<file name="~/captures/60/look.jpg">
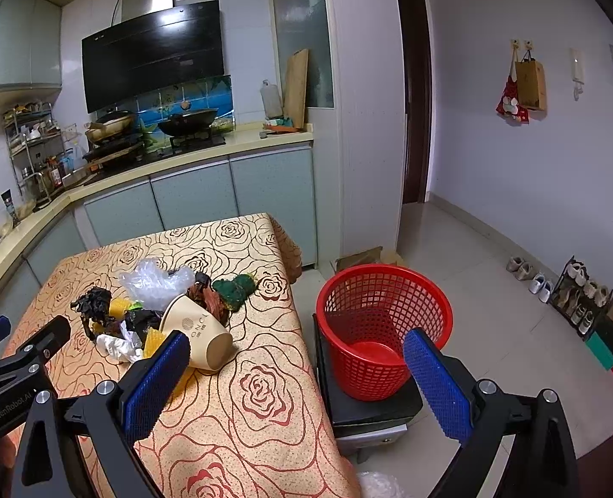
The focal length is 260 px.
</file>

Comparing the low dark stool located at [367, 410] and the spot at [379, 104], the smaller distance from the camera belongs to the low dark stool located at [367, 410].
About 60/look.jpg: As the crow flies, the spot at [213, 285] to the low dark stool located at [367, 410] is 0.339 metres.
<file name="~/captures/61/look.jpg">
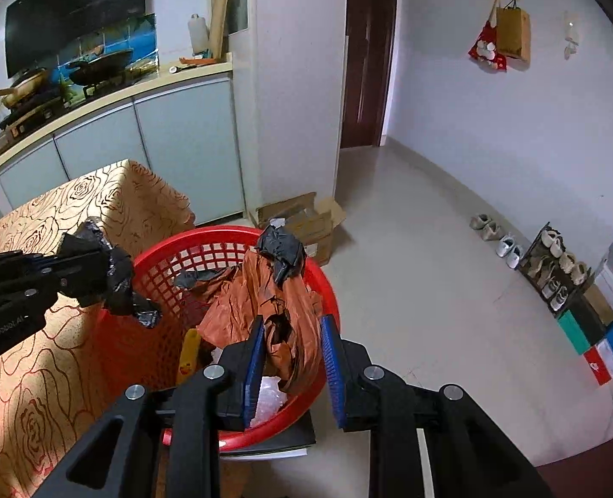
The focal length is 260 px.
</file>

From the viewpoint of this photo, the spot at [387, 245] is 1.223 metres away.
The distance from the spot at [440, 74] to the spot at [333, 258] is 1.499 metres.
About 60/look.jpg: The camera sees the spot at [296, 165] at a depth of 1.171 metres.
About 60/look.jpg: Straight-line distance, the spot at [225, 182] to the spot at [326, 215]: 0.481 metres.
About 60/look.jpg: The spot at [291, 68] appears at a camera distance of 1.075 metres.
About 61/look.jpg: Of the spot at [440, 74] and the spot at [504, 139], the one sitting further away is the spot at [440, 74].
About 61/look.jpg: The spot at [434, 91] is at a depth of 1.457 metres.
